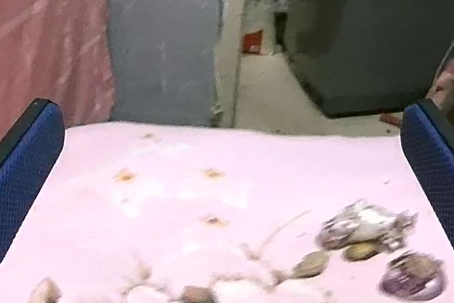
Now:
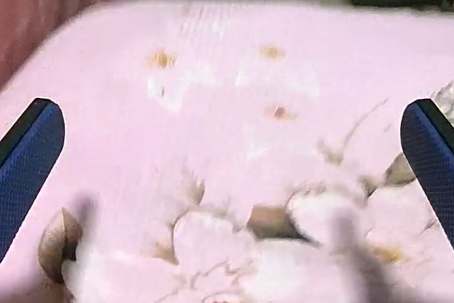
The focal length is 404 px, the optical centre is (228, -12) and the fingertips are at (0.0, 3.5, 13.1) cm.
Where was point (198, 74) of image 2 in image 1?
[152, 189]
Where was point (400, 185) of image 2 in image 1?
[304, 278]
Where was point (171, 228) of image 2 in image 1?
[124, 295]
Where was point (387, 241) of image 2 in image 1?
out of view
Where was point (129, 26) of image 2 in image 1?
[100, 146]
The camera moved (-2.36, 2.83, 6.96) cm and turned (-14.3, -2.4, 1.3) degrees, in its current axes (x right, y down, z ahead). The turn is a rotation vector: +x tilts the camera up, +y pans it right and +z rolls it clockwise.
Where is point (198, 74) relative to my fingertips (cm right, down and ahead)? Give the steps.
Same point in image 1: (152, 189)
Lens distortion: too large to triangulate
Depth by eye ~ 22.2 cm
Right of the camera = (x - centre x) * depth / focal length = (198 - 228) * 22.2 / 404 = -1.6 cm
Down from the camera = (y - centre y) * depth / focal length = (74 - (-12)) * 22.2 / 404 = 4.7 cm
From the fingertips = (right, down, depth) - fingertips = (-1.6, 4.7, 22.2) - (0.0, 3.5, 13.1) = (-1.6, 1.2, 9.1) cm
Between the fingers? no
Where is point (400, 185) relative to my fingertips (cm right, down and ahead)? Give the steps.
Same point in image 1: (304, 278)
Lens distortion: too large to triangulate
Depth by eye ~ 16.7 cm
Right of the camera ~ 8.4 cm
Down from the camera ~ 9.6 cm
From the fingertips = (right, down, depth) - fingertips = (8.4, 9.6, 16.7) - (0.0, 3.5, 13.1) = (8.4, 6.1, 3.6) cm
Between the fingers? no
